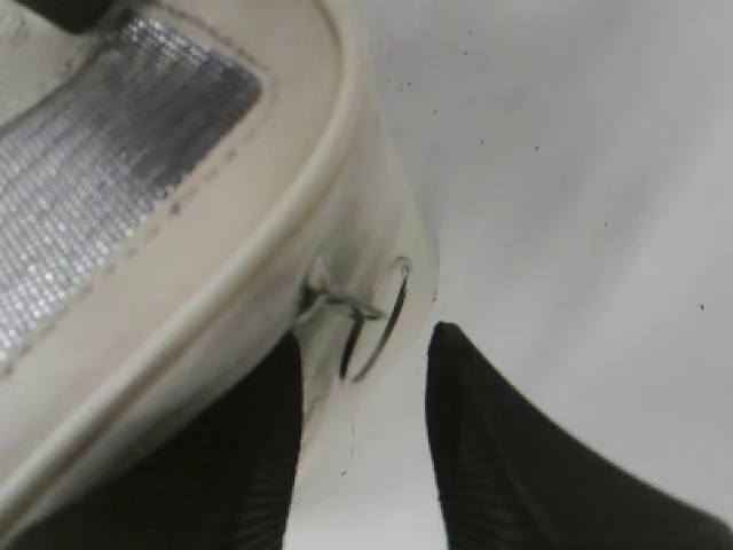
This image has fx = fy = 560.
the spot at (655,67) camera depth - 174 millimeters
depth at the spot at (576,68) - 179 millimeters
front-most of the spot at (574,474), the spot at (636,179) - The spot at (574,474)
